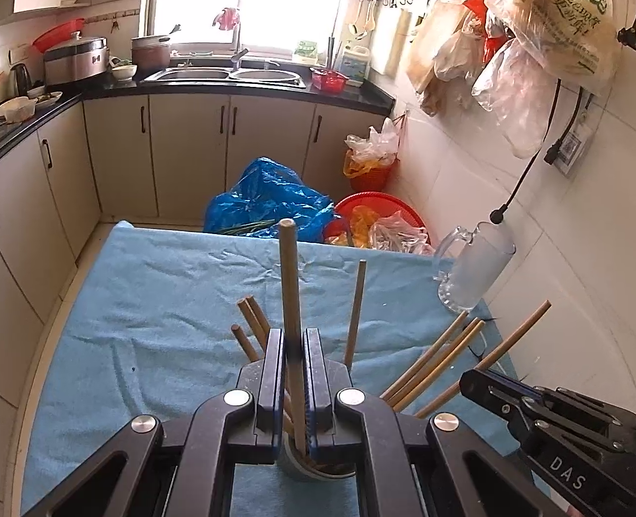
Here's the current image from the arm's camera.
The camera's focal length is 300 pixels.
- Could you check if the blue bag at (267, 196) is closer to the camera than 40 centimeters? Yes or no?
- no
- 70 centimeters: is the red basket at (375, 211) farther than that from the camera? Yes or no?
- yes
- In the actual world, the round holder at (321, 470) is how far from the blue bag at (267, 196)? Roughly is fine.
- 72 centimeters
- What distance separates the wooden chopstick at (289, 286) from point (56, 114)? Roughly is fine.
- 133 centimeters
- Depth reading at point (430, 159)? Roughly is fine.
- 94 centimeters
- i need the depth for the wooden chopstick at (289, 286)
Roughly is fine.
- 11 centimeters
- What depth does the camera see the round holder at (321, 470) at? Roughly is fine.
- 20 centimeters
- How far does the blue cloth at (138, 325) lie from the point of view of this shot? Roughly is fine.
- 34 centimeters
